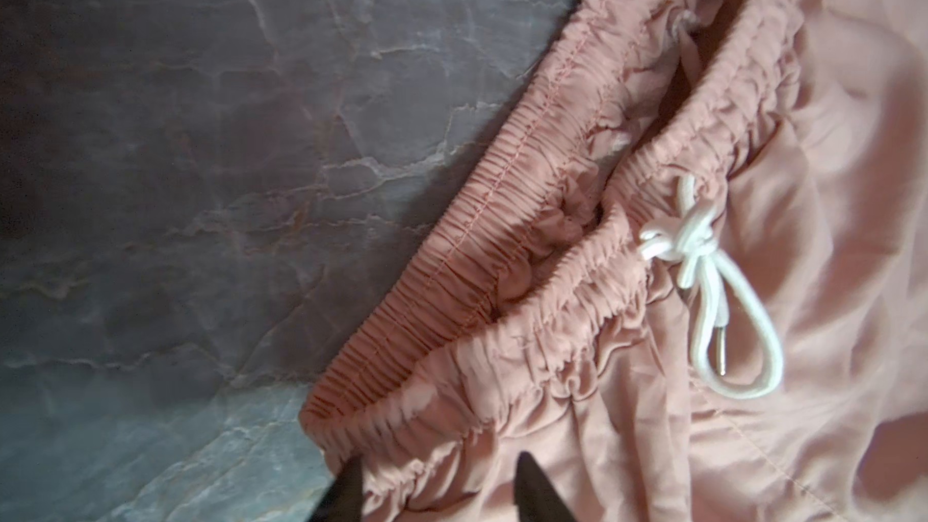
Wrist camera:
[request] To centre the white drawstring at pixel (x=675, y=239) by trimming the frame, which side should I trim, right or left?
[reply] left
[request] Which border of the image, left or right, is farther from the white drawstring at pixel (x=675, y=239)?
[reply] left
